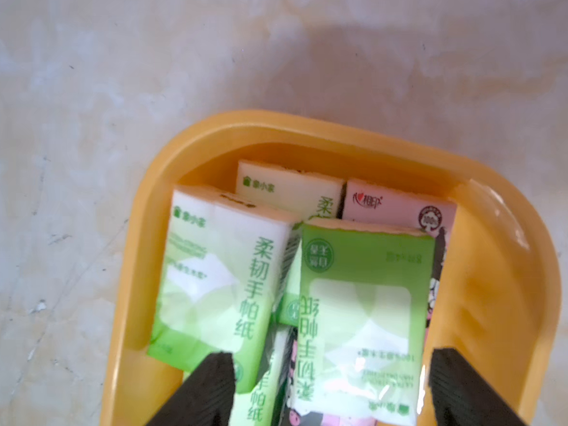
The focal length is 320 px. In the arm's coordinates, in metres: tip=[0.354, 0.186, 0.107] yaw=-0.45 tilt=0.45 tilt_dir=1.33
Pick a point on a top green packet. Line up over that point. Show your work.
Top green packet: pixel (362, 308)
Where the gripper would land: (334, 328)
Gap right in the image ≈ 0.012 m
Gap up in the image ≈ 0.008 m
Image right, in the arm's axes = (cos(yaw), sin(yaw)) = (cos(-0.45), sin(-0.45)) = (0.900, -0.435)
Image up, in the arm's axes = (-sin(yaw), cos(yaw)) = (0.435, 0.900)
Move = gap right × image right + gap up × image up = 0.012 × (0.900, -0.435) + 0.008 × (0.435, 0.900) = (0.014, 0.002) m
New position = tip + move = (0.354, 0.186) + (0.014, 0.002) = (0.368, 0.188) m
Length of the move = √(0.014² + 0.002²) = 0.014 m
Lined up before moving (within 0.02 m)? 0.014 < 0.02, so yes
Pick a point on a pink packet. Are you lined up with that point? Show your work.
Pink packet: pixel (393, 203)
Where the gripper would land: (334, 328)
Gap right in the image ≈ 0.026 m
Gap up in the image ≈ 0.046 m
Image right, in the arm's axes = (cos(yaw), sin(yaw)) = (cos(-0.45), sin(-0.45)) = (0.900, -0.435)
Image up, in the arm's axes = (-sin(yaw), cos(yaw)) = (0.435, 0.900)
Move = gap right × image right + gap up × image up = 0.026 × (0.900, -0.435) + 0.046 × (0.435, 0.900) = (0.043, 0.030) m
New position = tip + move = (0.354, 0.186) + (0.043, 0.030) = (0.397, 0.216) m
Length of the move = √(0.043² + 0.030²) = 0.052 m
Lined up (within 0.02 m)? 0.052 ≥ 0.02, so no
